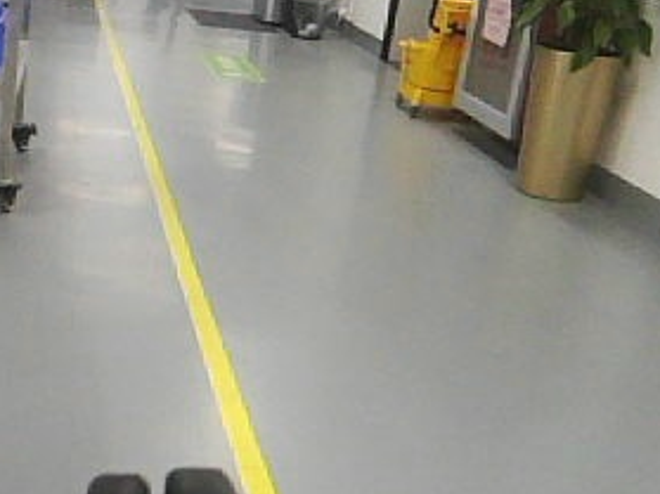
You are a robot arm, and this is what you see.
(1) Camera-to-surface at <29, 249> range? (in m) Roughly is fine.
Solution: The depth is 3.0 m.
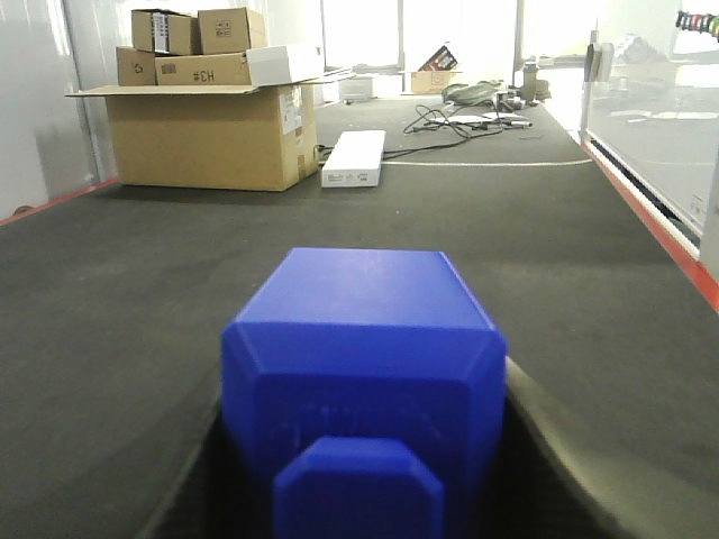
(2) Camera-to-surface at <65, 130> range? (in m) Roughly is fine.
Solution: The depth is 1.4 m.
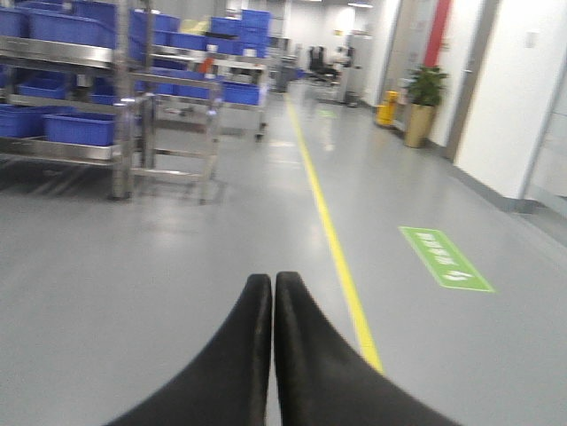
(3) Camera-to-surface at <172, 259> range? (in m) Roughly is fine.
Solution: The depth is 2.1 m.
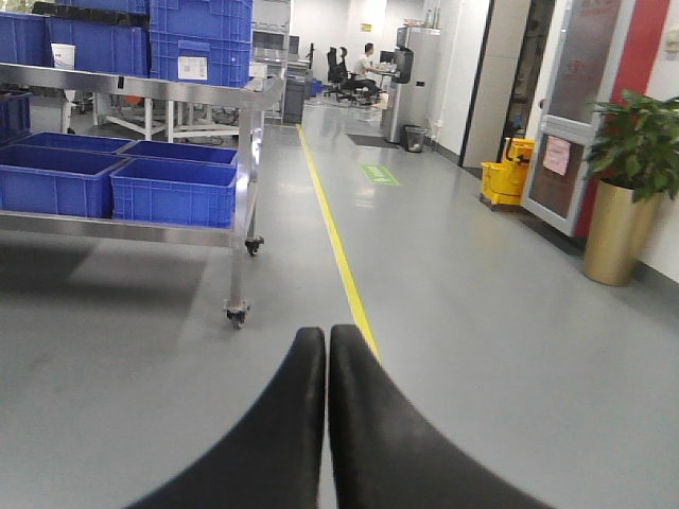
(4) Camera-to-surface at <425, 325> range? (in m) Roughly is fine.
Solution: The depth is 2.2 m.
